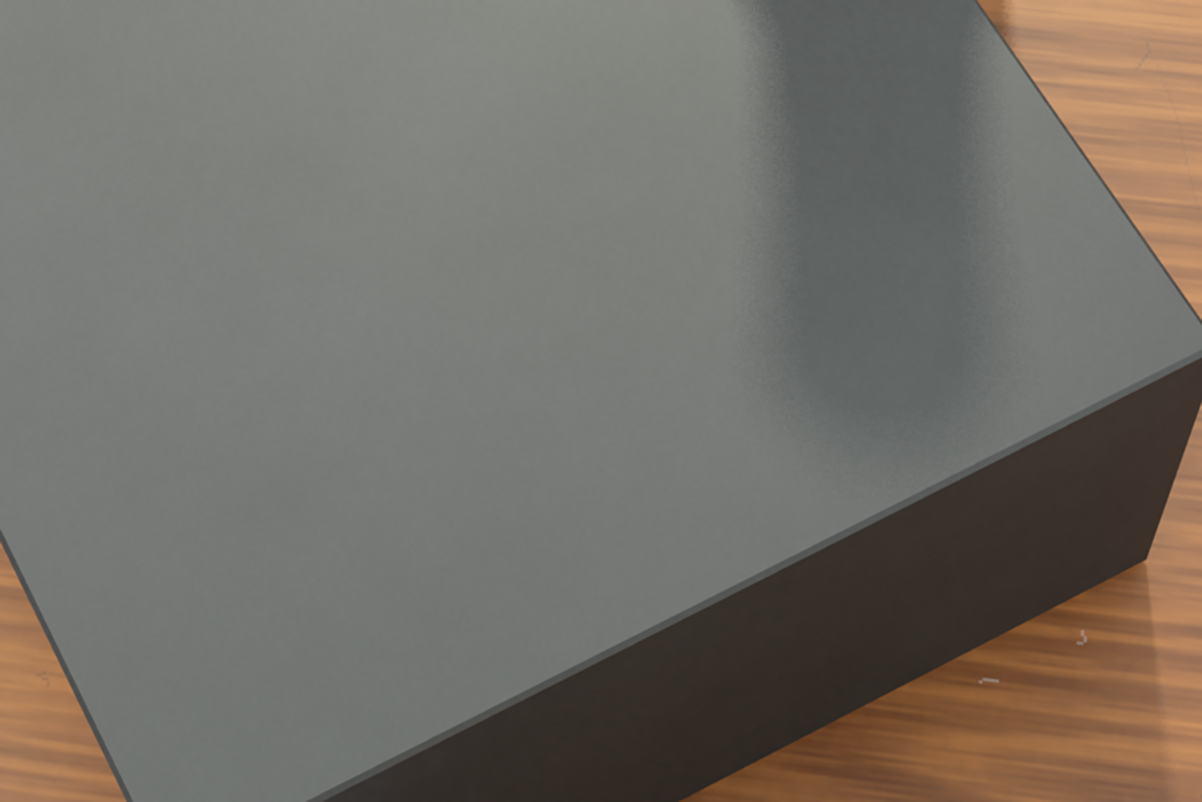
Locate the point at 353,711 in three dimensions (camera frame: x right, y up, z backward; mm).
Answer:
(-34, -43, -429)

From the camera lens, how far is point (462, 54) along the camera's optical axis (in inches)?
18.72

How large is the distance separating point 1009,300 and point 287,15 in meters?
0.12

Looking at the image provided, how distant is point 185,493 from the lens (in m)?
0.44

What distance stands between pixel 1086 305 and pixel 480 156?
9.4 cm

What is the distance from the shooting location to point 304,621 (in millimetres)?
435

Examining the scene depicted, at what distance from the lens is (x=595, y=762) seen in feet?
1.53

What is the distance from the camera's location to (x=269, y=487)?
1.457ft

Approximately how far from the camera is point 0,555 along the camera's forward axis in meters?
0.53

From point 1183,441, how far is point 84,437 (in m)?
0.17

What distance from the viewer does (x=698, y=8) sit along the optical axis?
478 millimetres

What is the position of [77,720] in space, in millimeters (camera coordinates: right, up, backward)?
(-87, -53, -515)

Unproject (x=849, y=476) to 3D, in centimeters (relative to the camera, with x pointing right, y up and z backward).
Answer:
(3.6, -1.1, -44.3)

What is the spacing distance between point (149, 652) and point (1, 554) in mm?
103

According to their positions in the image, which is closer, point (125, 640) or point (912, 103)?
point (125, 640)

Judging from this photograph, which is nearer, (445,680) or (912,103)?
(445,680)

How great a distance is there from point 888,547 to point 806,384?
27mm

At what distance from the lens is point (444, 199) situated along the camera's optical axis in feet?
1.52

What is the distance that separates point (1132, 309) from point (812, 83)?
0.199 feet

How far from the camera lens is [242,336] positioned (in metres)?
0.46
